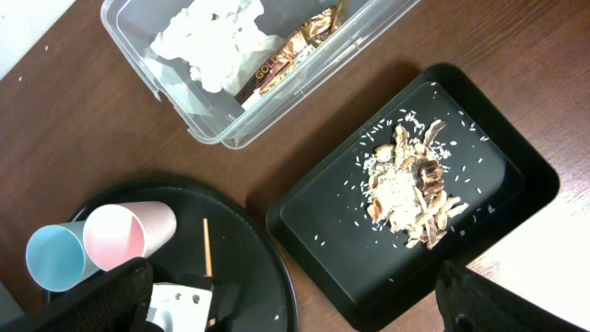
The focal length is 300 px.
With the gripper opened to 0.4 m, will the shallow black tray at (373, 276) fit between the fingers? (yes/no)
yes

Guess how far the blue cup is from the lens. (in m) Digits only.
0.347

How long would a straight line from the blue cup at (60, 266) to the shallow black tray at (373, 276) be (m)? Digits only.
0.373

